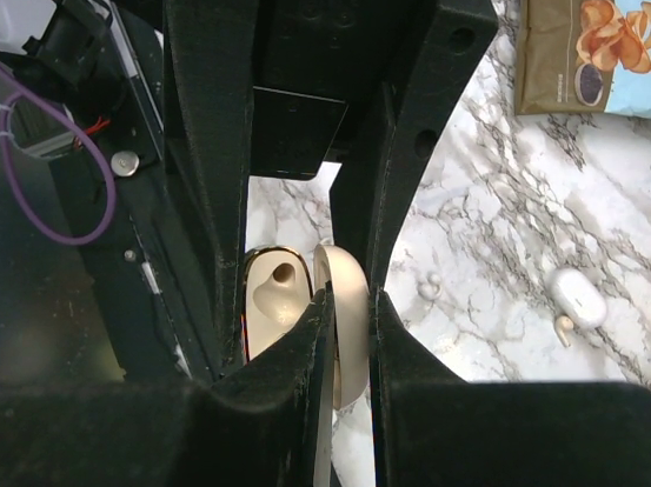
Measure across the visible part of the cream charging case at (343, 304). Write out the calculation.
Real span: about 4.8 cm
Edges: (335, 246), (358, 396)
Span in pixels = sqrt((358 - 335)^2 + (396 - 246)^2) = 152 px
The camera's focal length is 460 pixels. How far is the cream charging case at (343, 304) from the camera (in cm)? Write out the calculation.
Distance = focal length * real span / span in pixels = 460 * 4.8 / 152 = 14.5 cm
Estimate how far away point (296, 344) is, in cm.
9.7
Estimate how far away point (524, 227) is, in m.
0.504
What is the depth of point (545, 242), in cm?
50.1
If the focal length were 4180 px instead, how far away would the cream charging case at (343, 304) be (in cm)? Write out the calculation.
Distance = focal length * real span / span in pixels = 4180 * 4.8 / 152 = 132.0 cm
